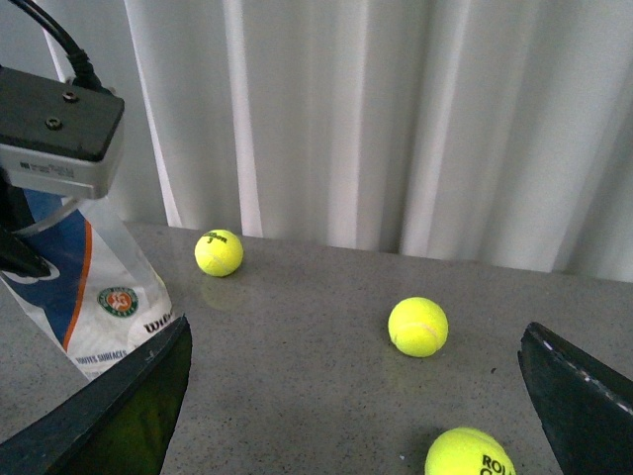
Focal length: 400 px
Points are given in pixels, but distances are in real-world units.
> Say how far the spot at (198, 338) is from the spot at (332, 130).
Roughly 34.6 cm in a straight line.
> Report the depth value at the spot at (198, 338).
Roughly 48.5 cm from the viewpoint.
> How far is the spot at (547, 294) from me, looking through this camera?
I'd say 57.5 cm.
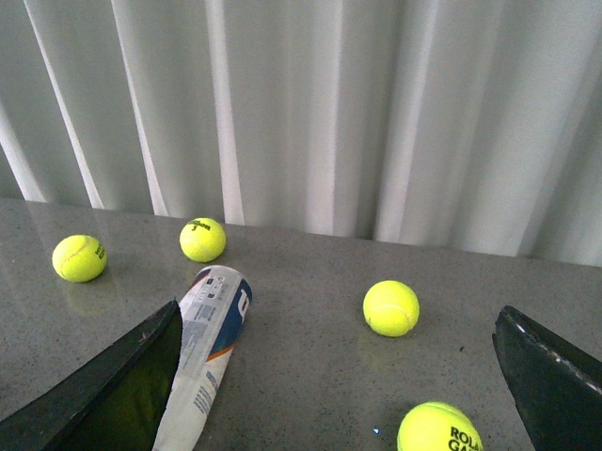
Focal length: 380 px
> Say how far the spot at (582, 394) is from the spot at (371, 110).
Roughly 54.3 cm in a straight line.
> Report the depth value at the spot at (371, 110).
Roughly 56.9 cm from the viewpoint.
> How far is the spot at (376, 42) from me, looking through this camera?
I'd say 51.3 cm.
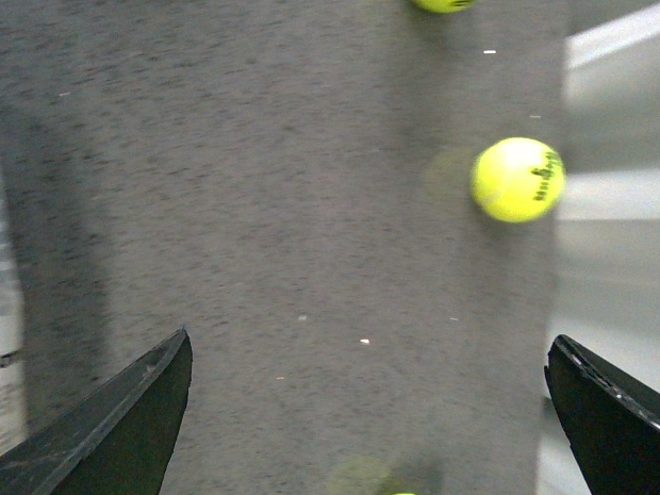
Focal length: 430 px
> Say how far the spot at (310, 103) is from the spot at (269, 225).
Roughly 9.0 cm in a straight line.
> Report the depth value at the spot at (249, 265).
Roughly 28.2 cm from the viewpoint.
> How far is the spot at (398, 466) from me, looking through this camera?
I'd say 35.3 cm.
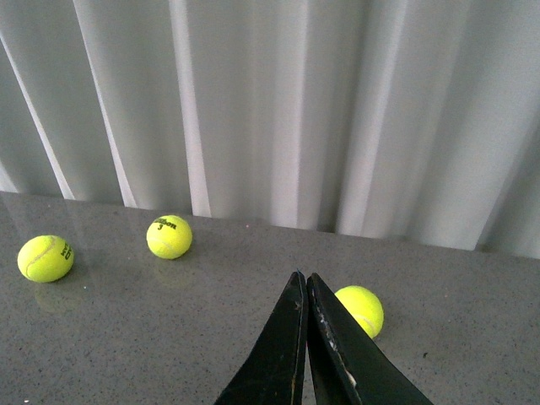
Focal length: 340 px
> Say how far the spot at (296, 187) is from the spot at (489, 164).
Roughly 29.5 cm in a straight line.
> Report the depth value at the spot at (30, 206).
Roughly 67.1 cm from the viewpoint.
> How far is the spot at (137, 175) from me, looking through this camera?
I'd say 63.0 cm.
